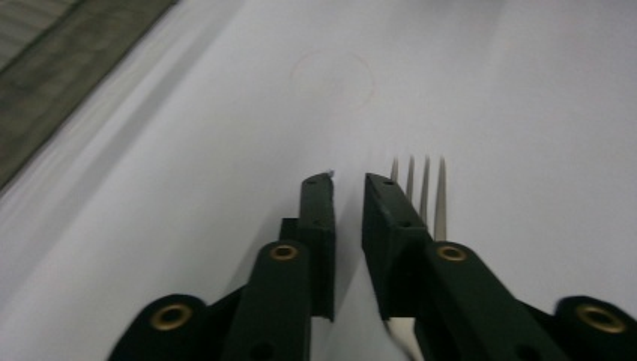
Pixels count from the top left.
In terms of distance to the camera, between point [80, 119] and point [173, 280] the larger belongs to point [80, 119].
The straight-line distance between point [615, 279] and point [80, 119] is 22.3 cm.
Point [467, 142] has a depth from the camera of 14.0 cm.
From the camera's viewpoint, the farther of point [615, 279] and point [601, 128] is point [601, 128].
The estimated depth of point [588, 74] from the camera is 15.7 cm.
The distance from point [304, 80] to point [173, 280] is 10.1 cm.
